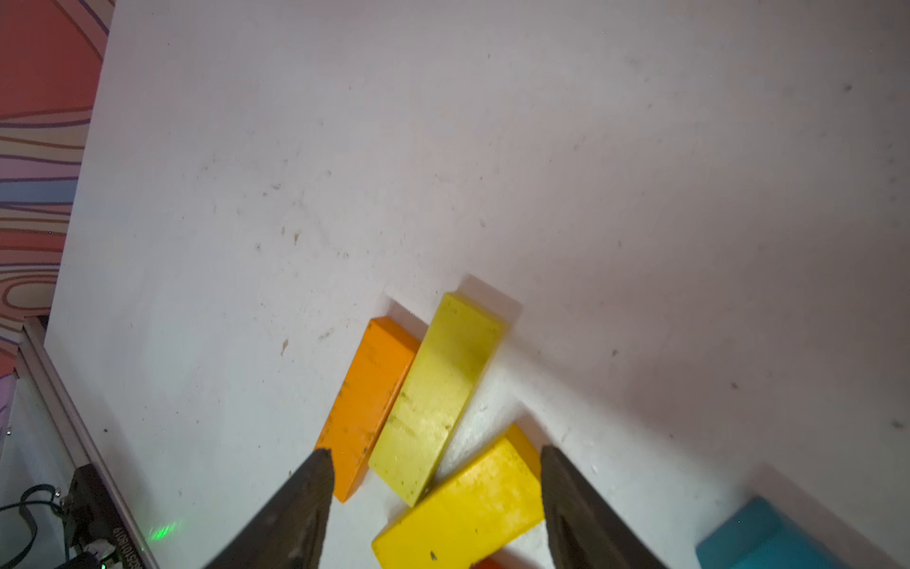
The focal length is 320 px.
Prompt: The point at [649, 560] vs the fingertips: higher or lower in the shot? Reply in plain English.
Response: In the shot, the point at [649, 560] appears lower than the fingertips.

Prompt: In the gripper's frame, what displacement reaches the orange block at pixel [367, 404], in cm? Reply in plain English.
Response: The fingertips will meet the orange block at pixel [367, 404] after a gripper-frame move of 3.9 centimeters to the left, 3.2 centimeters down and 5.4 centimeters forward.

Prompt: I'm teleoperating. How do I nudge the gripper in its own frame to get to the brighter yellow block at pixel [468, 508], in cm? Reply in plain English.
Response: You'd move 1.0 centimeters to the right, 5.2 centimeters down and 1.9 centimeters forward.

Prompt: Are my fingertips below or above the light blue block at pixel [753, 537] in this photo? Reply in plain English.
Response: The fingertips appear above the light blue block at pixel [753, 537] in the photo.

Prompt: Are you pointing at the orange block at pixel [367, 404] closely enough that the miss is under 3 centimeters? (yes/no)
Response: no

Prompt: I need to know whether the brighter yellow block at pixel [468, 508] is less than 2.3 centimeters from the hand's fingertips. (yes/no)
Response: no

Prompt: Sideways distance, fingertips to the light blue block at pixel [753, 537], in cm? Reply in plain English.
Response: Best guess: 9.4 centimeters to the right.

